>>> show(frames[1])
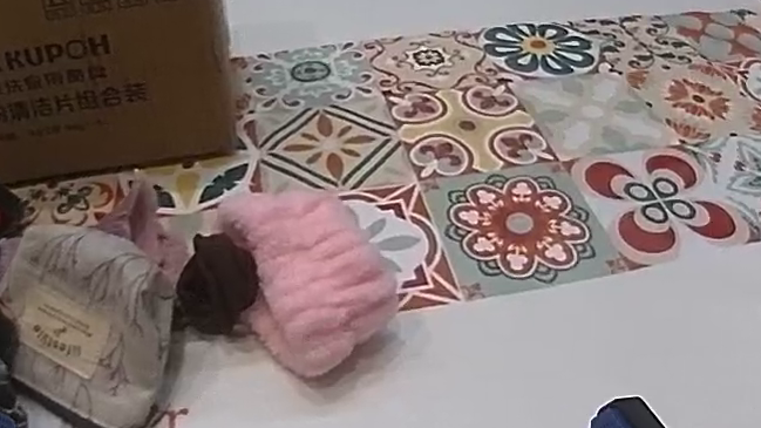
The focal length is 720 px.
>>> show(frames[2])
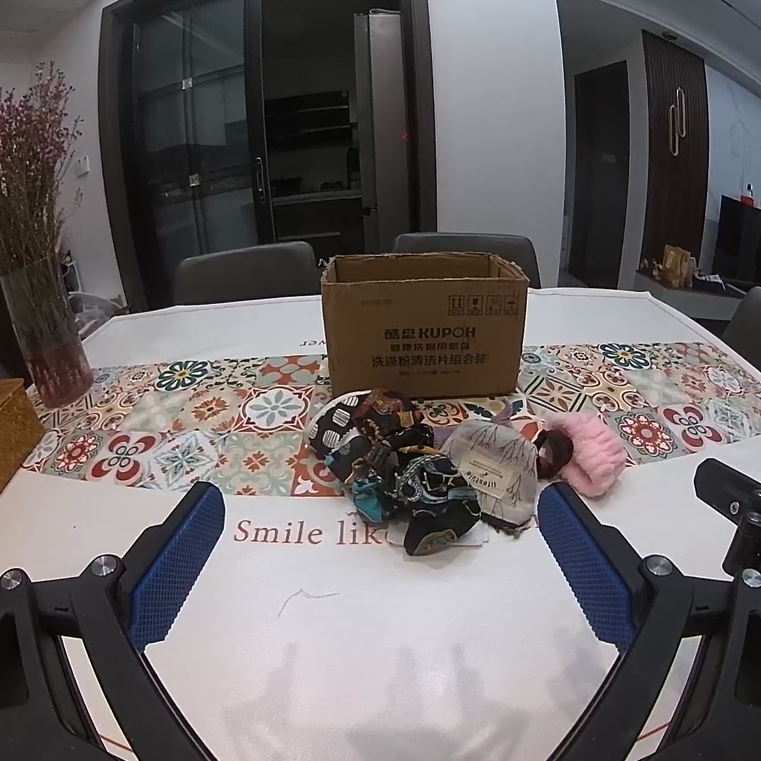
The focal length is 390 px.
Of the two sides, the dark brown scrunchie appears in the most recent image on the right.
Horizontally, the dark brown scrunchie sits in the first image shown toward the left.
